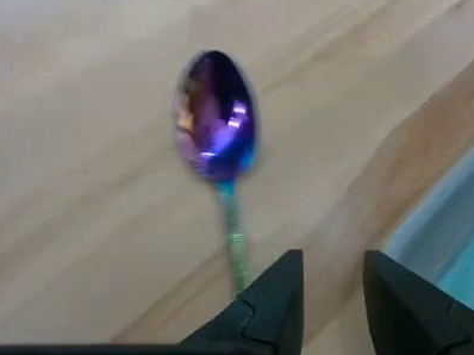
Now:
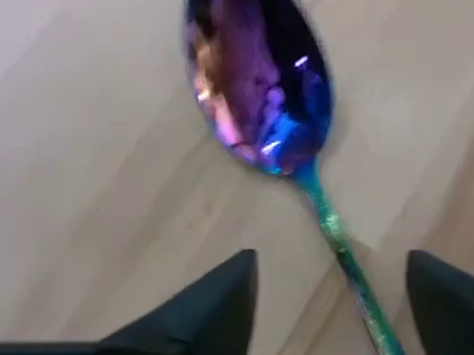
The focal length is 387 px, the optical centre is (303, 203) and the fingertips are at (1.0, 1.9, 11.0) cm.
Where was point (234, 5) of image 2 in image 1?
[212, 79]
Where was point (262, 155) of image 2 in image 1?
[201, 158]
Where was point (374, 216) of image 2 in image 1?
[262, 225]
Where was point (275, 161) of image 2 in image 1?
[208, 171]
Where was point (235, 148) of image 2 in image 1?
[188, 150]
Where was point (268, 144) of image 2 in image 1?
[207, 152]
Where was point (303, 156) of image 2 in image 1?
[225, 174]
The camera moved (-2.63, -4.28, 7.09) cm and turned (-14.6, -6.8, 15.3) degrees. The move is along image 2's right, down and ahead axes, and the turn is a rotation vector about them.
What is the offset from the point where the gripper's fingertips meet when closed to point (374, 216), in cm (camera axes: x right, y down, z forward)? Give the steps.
Same point in image 1: (262, 225)
Lens distortion: small
Without the rotation = (262, 225) rotated by (14.6, 6.8, -15.3) degrees = (302, 131)
Shift in y = 131 - 216 = -85 px
Pixels from centre = 131 - 203 = -72 px
Depth = (focal length * move down - pixels from centre * move ahead) / shift = (387 * (-4.28) - (-72) * 7.09) / (-85) = (-1656.36 - (-510.48)) / (-85) = -1145.88 / (-85) = 13.5 cm
Right of the camera = (x - centre x) * depth / focal length = (374 - 303) * 13.5 / 387 = 2.5 cm
Down from the camera = (y - centre y) * depth / focal length = (216 - 203) * 13.5 / 387 = 0.5 cm
From the fingertips = (right, down, depth) - fingertips = (2.5, 0.5, 13.5) - (1.0, 1.9, 11.0) = (1.5, -1.4, 2.5) cm
Between the fingers? no
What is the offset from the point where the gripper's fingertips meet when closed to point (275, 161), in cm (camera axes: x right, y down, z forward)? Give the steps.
Same point in image 1: (208, 171)
Lens distortion: small
Without the rotation = (208, 171) rotated by (14.6, 6.8, -15.3) degrees = (233, 92)
Shift in y = 92 - 161 = -69 px
Pixels from centre = 92 - 203 = -111 px
Depth = (focal length * move down - pixels from centre * move ahead) / shift = (387 * (-4.28) - (-111) * 7.09) / (-69) = (-1656.36 - (-786.99)) / (-69) = -869.37 / (-69) = 12.6 cm
Right of the camera = (x - centre x) * depth / focal length = (275 - 303) * 12.6 / 387 = -0.9 cm
Down from the camera = (y - centre y) * depth / focal length = (161 - 203) * 12.6 / 387 = -1.4 cm
From the fingertips = (right, down, depth) - fingertips = (-0.9, -1.4, 12.6) - (1.0, 1.9, 11.0) = (-1.9, -3.3, 1.6) cm
Between the fingers? no
